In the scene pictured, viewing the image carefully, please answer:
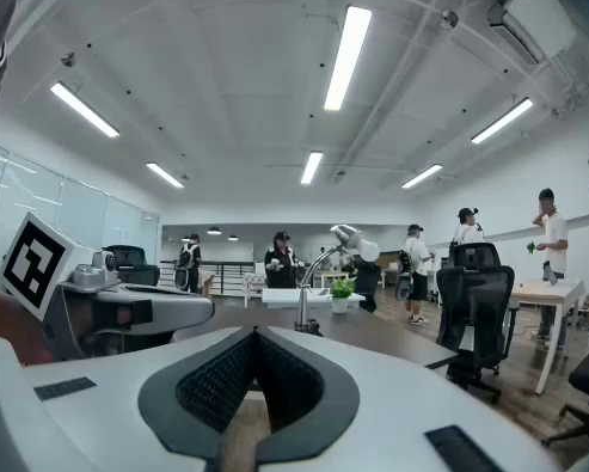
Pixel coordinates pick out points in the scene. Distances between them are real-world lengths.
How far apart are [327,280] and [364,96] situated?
438.6 cm

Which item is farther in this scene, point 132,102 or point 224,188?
point 224,188

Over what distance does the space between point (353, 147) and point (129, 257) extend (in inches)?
157.90

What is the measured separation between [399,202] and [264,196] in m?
4.088

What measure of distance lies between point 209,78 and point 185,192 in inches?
137.20

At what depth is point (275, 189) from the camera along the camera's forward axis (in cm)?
491.4

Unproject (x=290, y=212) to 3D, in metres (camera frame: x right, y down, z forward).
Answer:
(-0.091, -0.657, 4.957)

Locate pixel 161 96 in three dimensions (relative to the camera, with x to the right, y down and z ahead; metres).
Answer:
(-2.062, -2.327, 2.003)

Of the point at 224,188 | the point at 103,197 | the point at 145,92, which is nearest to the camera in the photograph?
the point at 145,92

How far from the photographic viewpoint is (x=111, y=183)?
267.5 cm

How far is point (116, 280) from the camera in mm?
134

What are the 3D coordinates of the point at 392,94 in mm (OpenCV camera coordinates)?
(1598, -2145, 2283)

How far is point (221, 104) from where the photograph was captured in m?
2.484

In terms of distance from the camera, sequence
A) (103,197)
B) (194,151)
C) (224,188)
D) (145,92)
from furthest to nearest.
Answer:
1. (224,188)
2. (194,151)
3. (103,197)
4. (145,92)

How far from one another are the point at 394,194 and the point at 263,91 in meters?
4.699

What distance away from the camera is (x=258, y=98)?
2.470 m

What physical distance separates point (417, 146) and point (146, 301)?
484.1 cm

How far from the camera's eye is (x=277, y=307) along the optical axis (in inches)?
56.42

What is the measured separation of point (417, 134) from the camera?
3096mm

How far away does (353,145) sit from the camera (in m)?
3.445

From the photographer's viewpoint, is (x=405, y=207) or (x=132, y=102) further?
(x=405, y=207)

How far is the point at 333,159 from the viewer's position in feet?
14.257

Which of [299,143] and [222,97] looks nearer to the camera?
[222,97]
